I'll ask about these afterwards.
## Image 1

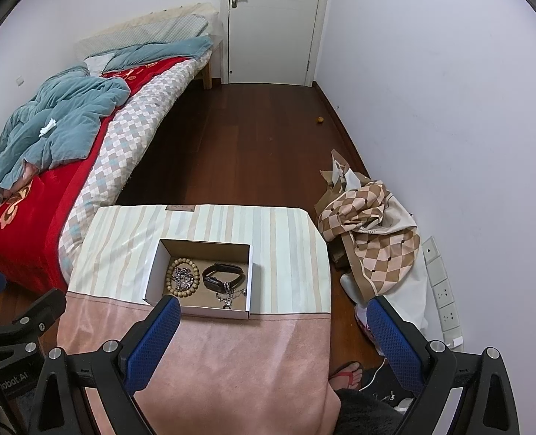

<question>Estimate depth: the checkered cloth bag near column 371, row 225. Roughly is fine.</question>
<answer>0.75 metres</answer>
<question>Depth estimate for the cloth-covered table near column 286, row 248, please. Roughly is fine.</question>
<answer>0.46 metres</answer>
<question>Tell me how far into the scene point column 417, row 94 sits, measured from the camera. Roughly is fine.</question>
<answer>0.67 metres</answer>
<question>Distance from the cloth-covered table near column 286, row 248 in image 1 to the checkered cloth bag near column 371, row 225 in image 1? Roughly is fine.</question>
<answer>0.44 metres</answer>
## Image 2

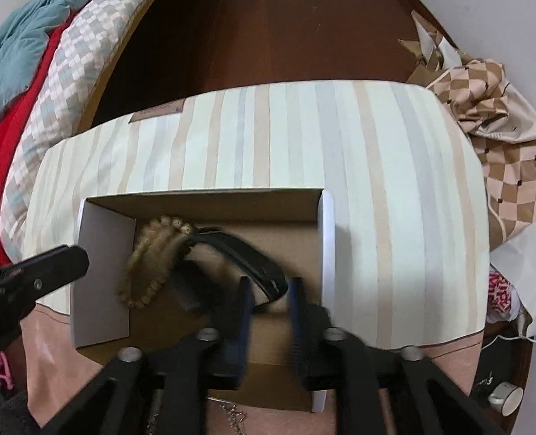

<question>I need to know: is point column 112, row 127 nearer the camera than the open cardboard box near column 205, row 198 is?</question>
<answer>no</answer>
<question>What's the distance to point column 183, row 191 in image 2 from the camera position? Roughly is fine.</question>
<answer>0.14 metres</answer>
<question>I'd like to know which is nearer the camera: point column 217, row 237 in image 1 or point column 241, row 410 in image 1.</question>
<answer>point column 241, row 410 in image 1</answer>
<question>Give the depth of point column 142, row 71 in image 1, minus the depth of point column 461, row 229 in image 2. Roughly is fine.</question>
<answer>0.93 metres</answer>
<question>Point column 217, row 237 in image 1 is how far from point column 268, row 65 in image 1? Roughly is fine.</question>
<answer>2.08 metres</answer>
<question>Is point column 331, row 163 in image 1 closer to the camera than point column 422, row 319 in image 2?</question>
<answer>no</answer>
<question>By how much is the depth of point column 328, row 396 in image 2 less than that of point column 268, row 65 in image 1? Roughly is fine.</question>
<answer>1.71 metres</answer>
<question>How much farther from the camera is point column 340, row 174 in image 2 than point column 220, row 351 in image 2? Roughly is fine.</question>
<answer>0.12 metres</answer>
